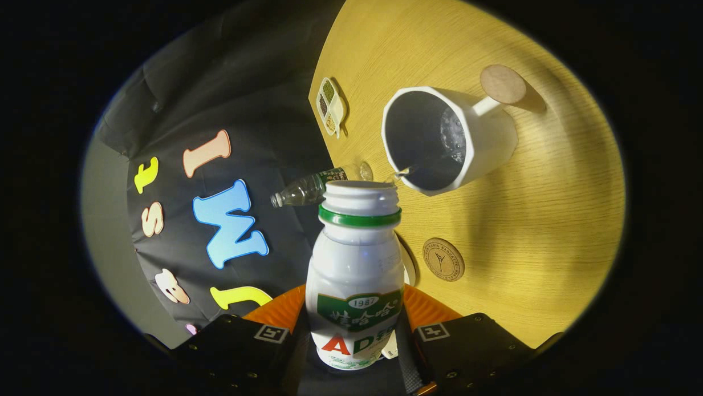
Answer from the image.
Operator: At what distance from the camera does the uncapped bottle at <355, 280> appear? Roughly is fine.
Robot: ~8 cm
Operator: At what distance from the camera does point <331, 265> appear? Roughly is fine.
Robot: ~8 cm
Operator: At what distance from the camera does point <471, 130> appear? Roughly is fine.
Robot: ~8 cm
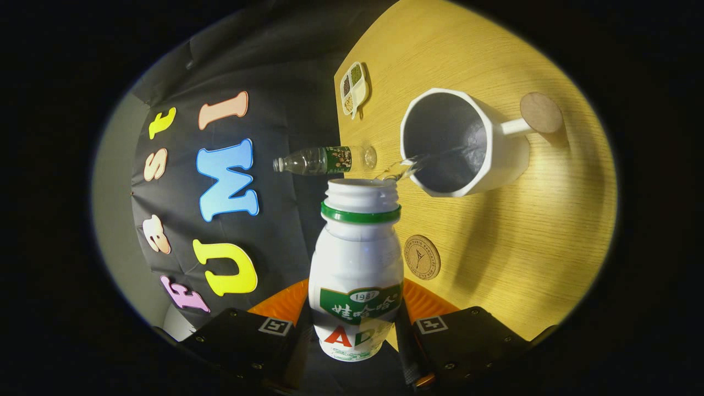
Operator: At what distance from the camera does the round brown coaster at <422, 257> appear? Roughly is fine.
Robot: ~30 cm
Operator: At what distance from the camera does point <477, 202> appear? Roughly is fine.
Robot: ~19 cm
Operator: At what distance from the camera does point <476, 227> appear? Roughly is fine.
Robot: ~19 cm
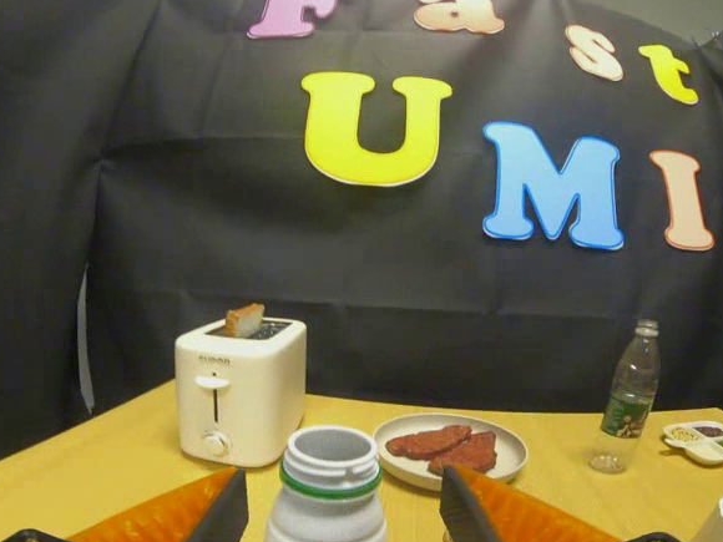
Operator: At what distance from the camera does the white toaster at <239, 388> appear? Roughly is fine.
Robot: ~39 cm
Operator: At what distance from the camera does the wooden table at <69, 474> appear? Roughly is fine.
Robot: ~32 cm
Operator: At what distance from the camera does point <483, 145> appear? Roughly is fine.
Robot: ~78 cm
